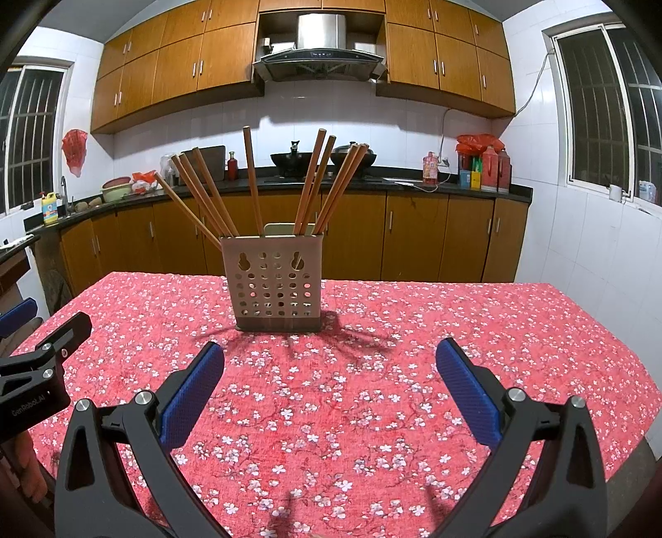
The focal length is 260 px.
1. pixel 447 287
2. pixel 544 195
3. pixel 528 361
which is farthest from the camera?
pixel 544 195

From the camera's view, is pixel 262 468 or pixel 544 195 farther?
pixel 544 195

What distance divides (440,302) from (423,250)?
118.9 centimetres

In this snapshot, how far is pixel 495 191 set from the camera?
1.459m

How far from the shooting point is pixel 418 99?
1626mm

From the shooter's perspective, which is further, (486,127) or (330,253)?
(486,127)

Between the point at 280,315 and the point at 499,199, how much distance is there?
1.717m

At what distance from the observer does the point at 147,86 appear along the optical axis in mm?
1172

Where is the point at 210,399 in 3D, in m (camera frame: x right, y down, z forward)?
(-0.129, 0.141, 0.227)

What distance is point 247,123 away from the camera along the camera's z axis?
5.561ft

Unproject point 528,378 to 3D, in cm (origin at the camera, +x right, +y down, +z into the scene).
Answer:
(26.0, 14.4, 23.6)

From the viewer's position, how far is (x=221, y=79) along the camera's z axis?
124.3cm

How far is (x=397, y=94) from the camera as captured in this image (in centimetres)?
155.7

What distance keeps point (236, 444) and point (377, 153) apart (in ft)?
6.592

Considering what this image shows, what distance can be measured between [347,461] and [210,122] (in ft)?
7.362

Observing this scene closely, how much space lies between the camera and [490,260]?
159.4 cm

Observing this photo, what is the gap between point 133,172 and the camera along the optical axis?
1730 mm

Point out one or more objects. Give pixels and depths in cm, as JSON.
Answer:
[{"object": "perforated holder", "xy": [272, 285], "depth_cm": 32.7}]
